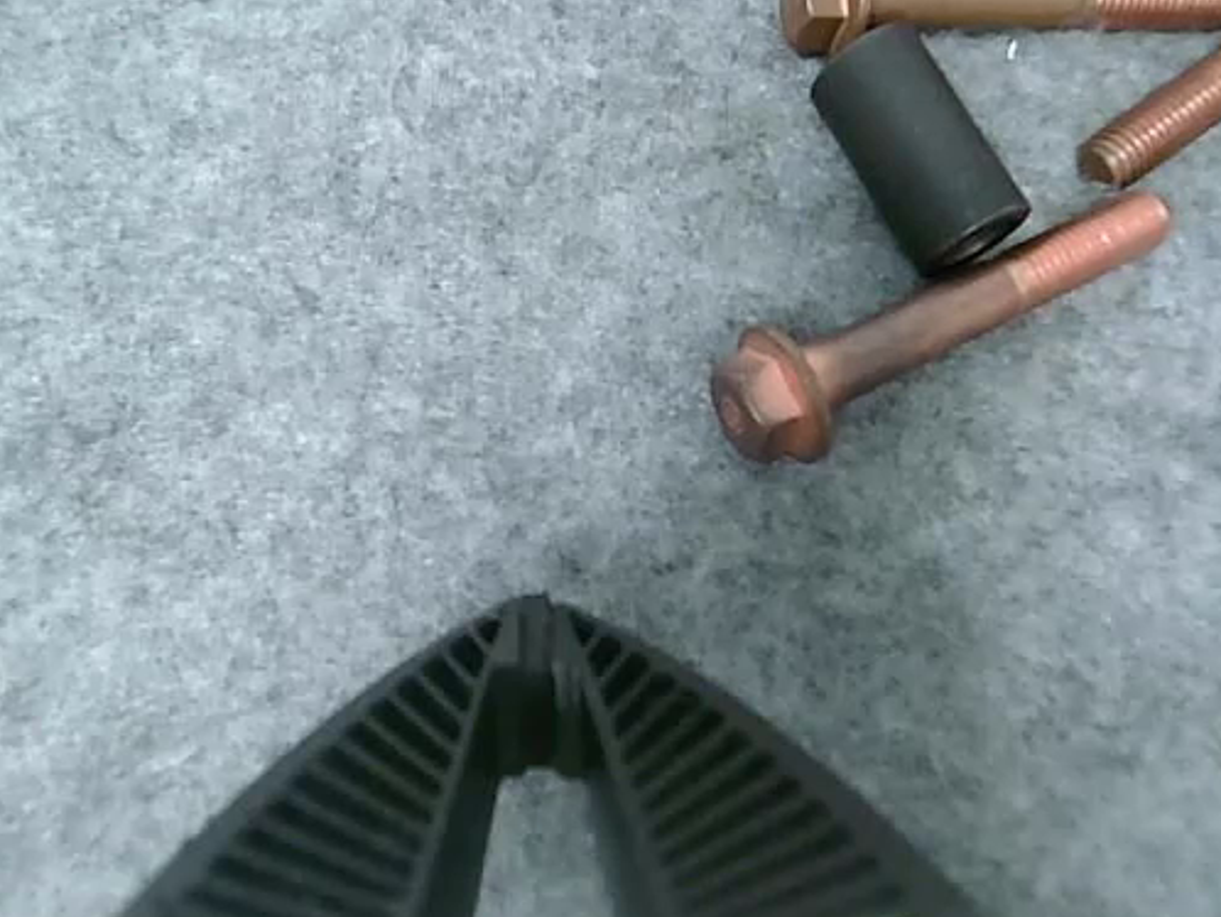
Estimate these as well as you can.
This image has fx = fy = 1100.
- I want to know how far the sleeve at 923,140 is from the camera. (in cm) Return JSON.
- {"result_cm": 15.9}
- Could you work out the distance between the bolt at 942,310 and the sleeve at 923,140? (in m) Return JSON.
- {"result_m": 0.025}
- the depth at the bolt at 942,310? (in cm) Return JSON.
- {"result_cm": 15.8}
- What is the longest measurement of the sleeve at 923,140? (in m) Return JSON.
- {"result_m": 0.036}
